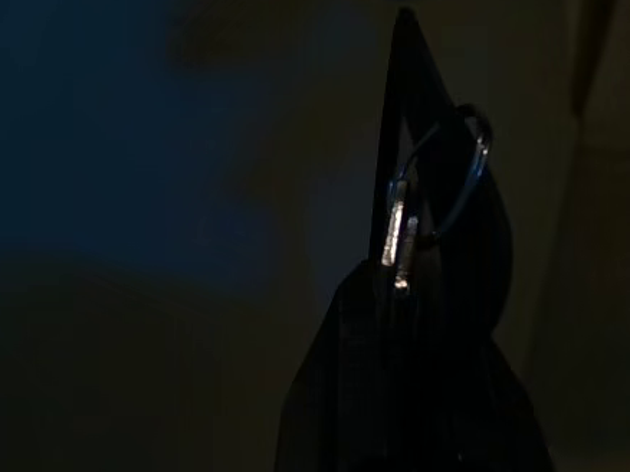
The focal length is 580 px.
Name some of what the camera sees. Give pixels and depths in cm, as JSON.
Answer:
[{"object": "keys", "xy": [394, 232], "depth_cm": 8.4}]

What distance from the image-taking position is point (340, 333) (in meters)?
0.08

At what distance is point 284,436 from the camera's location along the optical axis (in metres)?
0.07

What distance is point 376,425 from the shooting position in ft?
0.22

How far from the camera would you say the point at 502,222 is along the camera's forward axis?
0.07m

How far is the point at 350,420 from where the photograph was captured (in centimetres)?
6.8

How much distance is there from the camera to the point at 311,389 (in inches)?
2.88

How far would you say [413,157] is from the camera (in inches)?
3.11

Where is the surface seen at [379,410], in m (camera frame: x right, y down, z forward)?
(0.008, 0.021, 0.068)

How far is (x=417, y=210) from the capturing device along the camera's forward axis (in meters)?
0.08
